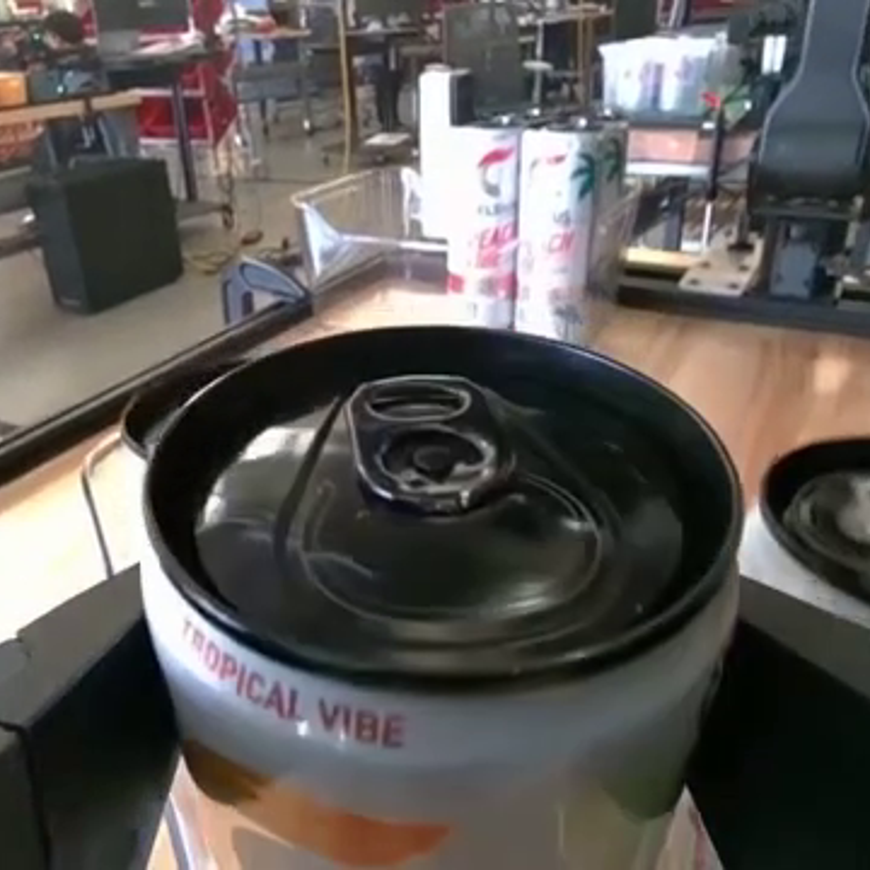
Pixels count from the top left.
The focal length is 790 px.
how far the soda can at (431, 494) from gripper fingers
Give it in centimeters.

~3.4 cm

